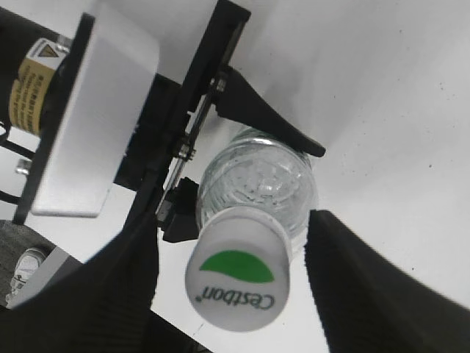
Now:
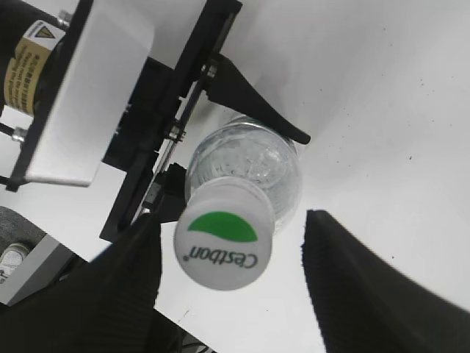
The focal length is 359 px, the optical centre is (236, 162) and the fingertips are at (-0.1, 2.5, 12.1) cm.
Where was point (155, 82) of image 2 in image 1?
[162, 100]
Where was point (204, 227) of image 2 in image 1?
[217, 267]
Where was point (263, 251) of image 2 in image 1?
[280, 291]
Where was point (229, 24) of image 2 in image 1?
[238, 33]
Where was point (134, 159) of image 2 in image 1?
[144, 179]
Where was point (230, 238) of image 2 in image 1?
[244, 278]
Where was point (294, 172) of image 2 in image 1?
[308, 185]
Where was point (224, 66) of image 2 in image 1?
[233, 79]
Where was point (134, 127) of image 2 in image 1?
[143, 148]
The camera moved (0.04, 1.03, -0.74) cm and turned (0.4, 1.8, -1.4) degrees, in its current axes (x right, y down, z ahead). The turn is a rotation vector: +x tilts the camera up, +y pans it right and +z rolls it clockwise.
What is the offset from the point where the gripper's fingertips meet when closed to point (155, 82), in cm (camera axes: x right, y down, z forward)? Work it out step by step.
In image 1: (162, 100)
Lens distortion: small
Corrected for the turn = (162, 100) rotated by (-0.4, -1.8, 1.4) degrees = (152, 100)
Disparity in y = 100 − 82 = 18 px
Pixels from centre = 100 − 162 = -62 px
Depth = (focal length × move down − pixels from centre × move ahead) / disparity = (359 × 1.03 − (-62) × (-0.74)) / 18 = (369.77 − 45.88) / 18 = 323.89 / 18 = 18.0 cm
Right of the camera = (x − centre x) × depth / focal length = (155 − 236) × 18.0 / 359 = -4.1 cm
Down from the camera = (y − centre y) × depth / focal length = (82 − 162) × 18.0 / 359 = -4.0 cm
Offset = (right, down, depth) − fingertips = (-4.1, -4.0, 18.0) − (-0.1, 2.5, 12.1) = (-4.0, -6.5, 5.9) cm
Between the fingers? no
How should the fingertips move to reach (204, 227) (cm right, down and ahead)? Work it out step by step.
In image 1: (217, 267)
Lens distortion: small
Corrected for the turn = (217, 267) rotated by (-0.4, -1.8, 1.4) degrees = (203, 269)
Disparity in y = 269 − 227 = 42 px
Pixels from centre = 269 − 162 = 107 px
Depth = (focal length × move down − pixels from centre × move ahead) / disparity = (359 × 1.03 − 107 × (-0.74)) / 42 = (369.77 − (-79.18)) / 42 = 448.95 / 42 = 10.7 cm
Right of the camera = (x − centre x) × depth / focal length = (204 − 236) × 10.7 / 359 = -1.0 cm
Down from the camera = (y − centre y) × depth / focal length = (227 − 162) × 10.7 / 359 = 1.9 cm
Offset = (right, down, depth) − fingertips = (-1.0, 1.9, 10.7) − (-0.1, 2.5, 12.1) = (-0.9, -0.6, -1.4) cm
Between the fingers? maybe
